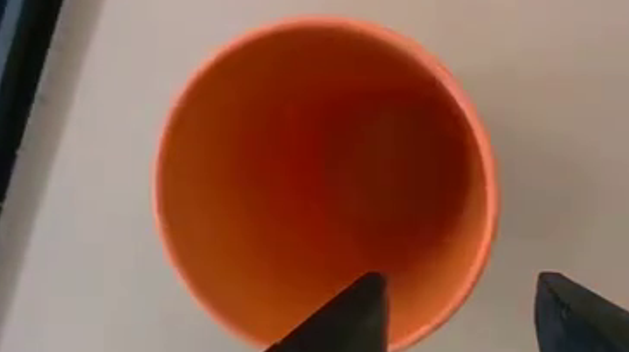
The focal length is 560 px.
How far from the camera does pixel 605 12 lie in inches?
7.96

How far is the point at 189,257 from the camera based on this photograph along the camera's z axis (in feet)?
0.489

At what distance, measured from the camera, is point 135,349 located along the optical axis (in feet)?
0.906

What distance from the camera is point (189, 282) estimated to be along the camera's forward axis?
0.479 feet

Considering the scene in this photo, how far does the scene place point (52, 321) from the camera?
287 mm

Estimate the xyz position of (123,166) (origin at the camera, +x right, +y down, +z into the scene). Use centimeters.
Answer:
(-8.3, -0.4, 26.7)

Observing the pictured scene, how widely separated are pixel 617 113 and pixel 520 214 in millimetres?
55

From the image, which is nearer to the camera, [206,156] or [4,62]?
[206,156]

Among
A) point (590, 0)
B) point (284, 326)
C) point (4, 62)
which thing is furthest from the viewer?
point (4, 62)

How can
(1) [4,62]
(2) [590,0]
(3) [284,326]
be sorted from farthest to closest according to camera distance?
(1) [4,62] → (2) [590,0] → (3) [284,326]

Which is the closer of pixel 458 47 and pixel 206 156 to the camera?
pixel 206 156

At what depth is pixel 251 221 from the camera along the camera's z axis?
0.176m

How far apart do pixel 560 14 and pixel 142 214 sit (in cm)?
19.9

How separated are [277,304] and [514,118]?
0.399ft

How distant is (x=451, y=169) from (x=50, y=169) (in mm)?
182

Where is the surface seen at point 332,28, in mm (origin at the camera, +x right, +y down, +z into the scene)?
(5, -33, 129)

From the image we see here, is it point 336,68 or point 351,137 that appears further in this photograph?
point 351,137

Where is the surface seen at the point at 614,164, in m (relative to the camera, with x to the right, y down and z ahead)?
(0.119, -0.005, 0.206)

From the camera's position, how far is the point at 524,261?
220mm

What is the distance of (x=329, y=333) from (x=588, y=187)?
17.2cm

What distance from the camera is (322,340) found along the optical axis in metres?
0.075

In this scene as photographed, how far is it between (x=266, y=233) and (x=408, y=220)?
0.223 ft

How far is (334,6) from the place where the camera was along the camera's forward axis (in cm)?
23.3
